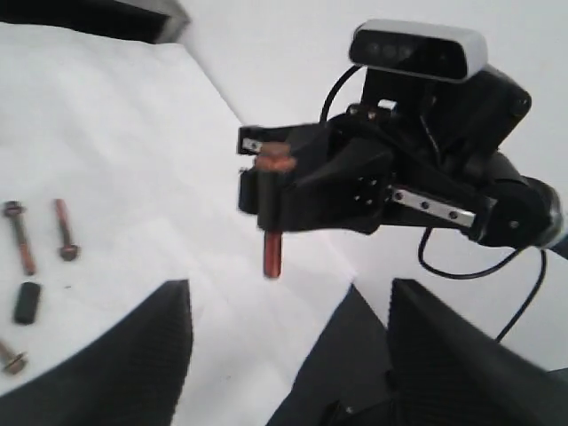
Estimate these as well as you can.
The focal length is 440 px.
When the surface at column 253, row 98 and the surface at column 318, row 208 are compared by distance to the camera, the closer is the surface at column 318, row 208.
When the surface at column 167, row 35 and the held bolt @ column 271, row 252 are compared by distance to the camera, the closer is the held bolt @ column 271, row 252.
When the surface at column 303, row 120 and the surface at column 529, row 67 are compared by distance to the camera, the closer is the surface at column 529, row 67.
When the surface at column 301, row 361 and the surface at column 502, row 280 are compared by distance to the camera, the closer is the surface at column 301, row 361.
The distance of the surface at column 502, row 280 from the held bolt @ column 271, row 252 is about 64.9 centimetres.
The distance from the surface at column 318, row 208 to the surface at column 301, row 361 is 48.9 centimetres.
The Euclidean distance from the surface at column 529, row 67 to the surface at column 253, row 98 measures 45.7 centimetres.
